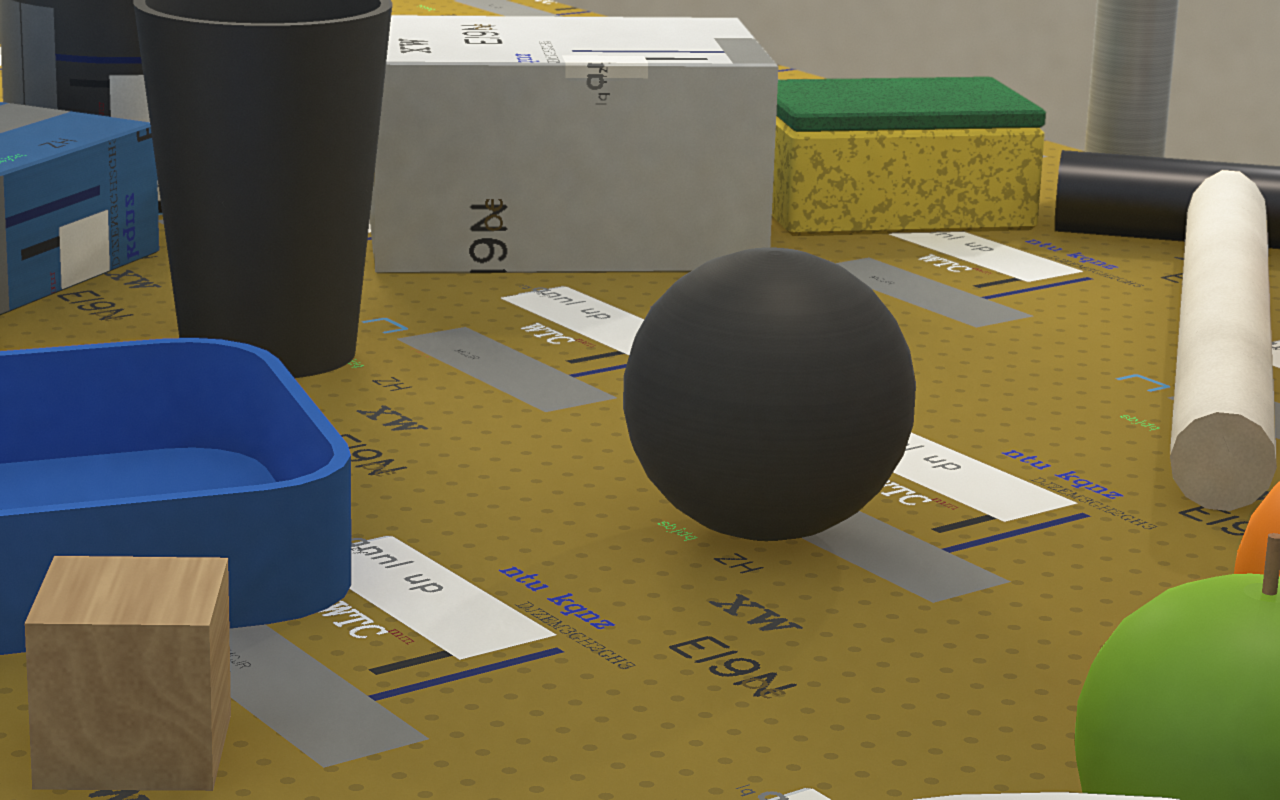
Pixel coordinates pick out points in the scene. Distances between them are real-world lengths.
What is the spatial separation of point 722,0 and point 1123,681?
3.46 meters

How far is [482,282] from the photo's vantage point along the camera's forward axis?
82.2cm

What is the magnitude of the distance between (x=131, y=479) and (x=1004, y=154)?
1.177 feet

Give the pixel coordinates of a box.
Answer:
(572, 145)

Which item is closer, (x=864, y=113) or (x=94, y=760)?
(x=94, y=760)

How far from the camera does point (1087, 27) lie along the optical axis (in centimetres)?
368.5

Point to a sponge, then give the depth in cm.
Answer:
(905, 156), 88.2 cm

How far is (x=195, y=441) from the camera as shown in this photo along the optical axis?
0.66 m

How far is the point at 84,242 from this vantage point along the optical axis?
80.5cm

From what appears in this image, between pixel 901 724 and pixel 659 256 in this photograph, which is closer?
pixel 901 724

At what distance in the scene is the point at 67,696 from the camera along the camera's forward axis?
0.49 metres

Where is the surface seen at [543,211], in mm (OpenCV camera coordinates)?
(-29, -57, 827)

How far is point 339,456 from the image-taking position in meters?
0.58

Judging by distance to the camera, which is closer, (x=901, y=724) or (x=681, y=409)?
(x=901, y=724)

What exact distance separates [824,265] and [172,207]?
200mm

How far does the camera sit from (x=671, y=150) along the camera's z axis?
826 mm

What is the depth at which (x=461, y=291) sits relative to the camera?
812mm

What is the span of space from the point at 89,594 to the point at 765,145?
1.238ft

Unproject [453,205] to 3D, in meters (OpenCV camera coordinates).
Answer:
(-0.057, -0.059, 0.823)
